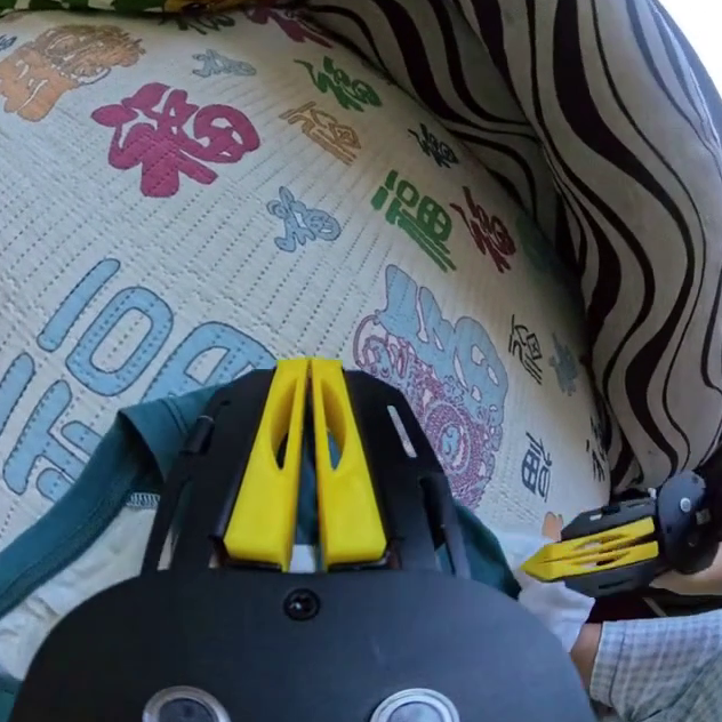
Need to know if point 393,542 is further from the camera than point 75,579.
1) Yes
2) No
2)
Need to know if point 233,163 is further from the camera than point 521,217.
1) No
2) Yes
1)
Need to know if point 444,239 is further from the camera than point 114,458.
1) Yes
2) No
1)
